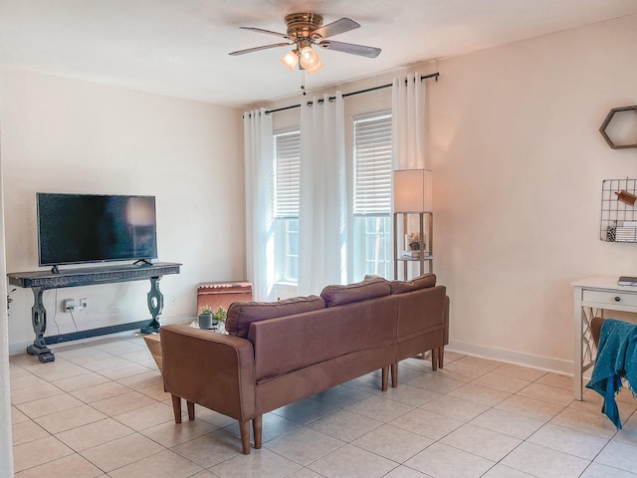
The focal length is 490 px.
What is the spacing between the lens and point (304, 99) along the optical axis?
5891 mm

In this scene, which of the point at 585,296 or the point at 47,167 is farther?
the point at 47,167

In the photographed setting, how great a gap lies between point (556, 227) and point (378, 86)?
232 cm

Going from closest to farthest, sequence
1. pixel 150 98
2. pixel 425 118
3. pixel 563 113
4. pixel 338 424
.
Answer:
1. pixel 338 424
2. pixel 563 113
3. pixel 425 118
4. pixel 150 98

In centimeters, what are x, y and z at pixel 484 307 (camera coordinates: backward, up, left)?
(-454, -63, -152)

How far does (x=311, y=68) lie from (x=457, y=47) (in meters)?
1.59

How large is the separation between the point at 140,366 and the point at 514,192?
3.64 metres

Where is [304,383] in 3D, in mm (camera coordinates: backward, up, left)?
(-3020, -885, 88)

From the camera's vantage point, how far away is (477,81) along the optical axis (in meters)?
4.48

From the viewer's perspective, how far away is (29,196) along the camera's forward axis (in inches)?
194

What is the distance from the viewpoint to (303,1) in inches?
132

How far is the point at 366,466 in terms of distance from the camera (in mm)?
2607

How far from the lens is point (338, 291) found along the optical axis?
3.29 m

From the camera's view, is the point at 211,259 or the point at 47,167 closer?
the point at 47,167

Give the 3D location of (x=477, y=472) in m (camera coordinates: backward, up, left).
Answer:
(-2.54, -1.20, -0.82)

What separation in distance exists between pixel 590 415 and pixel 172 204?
487cm

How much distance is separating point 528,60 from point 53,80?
15.0ft

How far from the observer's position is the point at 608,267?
382cm

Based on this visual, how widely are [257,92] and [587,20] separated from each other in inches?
139

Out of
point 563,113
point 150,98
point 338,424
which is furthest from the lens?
point 150,98

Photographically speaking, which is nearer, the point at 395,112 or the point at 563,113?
the point at 563,113

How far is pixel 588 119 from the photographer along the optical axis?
3.88 metres

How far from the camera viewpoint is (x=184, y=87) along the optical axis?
18.4ft
